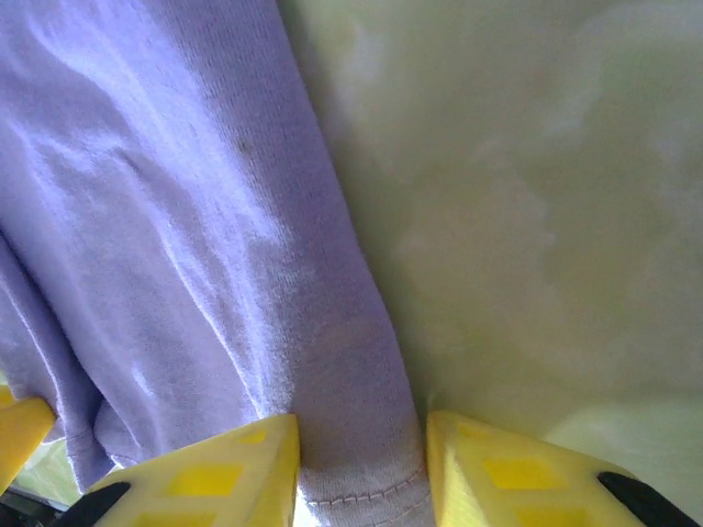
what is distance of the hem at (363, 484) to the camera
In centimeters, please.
9.0
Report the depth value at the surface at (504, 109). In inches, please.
2.4
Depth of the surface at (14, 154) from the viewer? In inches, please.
4.8
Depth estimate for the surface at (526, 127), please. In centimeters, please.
6.2
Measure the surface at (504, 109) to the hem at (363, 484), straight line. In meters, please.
0.078
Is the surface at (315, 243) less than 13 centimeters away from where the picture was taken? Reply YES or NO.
YES
